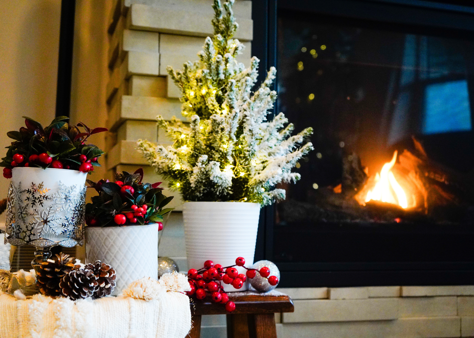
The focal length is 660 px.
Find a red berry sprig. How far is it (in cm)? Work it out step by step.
Position in the image: (218, 276)
Edge pixels: (189, 284), (275, 276)
Size in pixels = √((275 - 189)² + (284 - 276)²) = 86 px
Physical size ≈ 15.3 cm
Depth = focal length · physical size / size in pixels = 660 · 15.3 / 86 = 117.4 cm
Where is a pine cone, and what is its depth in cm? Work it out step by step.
Position in the image: (53, 273)
Edge pixels: (41, 293), (66, 255)
Size in pixels = √((66 - 41)² + (293 - 255)²) = 45 px
Physical size ≈ 6.8 cm
Depth = focal length · physical size / size in pixels = 660 · 6.8 / 45 = 99.7 cm
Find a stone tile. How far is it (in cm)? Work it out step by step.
Position in the image: (180, 22)
Edge pixels: (127, 15), (252, 30)
Size in pixels = √((252 - 127)² + (30 - 15)²) = 126 px
Physical size ≈ 28.1 cm
Depth = focal length · physical size / size in pixels = 660 · 28.1 / 126 = 147.2 cm
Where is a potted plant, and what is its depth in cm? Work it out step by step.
Position in the image: (126, 225)
Edge pixels: (117, 294), (126, 172)
Size in pixels = √((126 - 117)² + (294 - 172)²) = 122 px
Physical size ≈ 20.1 cm
Depth = focal length · physical size / size in pixels = 660 · 20.1 / 122 = 108.7 cm
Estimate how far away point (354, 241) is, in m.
1.645
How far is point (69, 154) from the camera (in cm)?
104.8
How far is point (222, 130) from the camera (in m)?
1.251
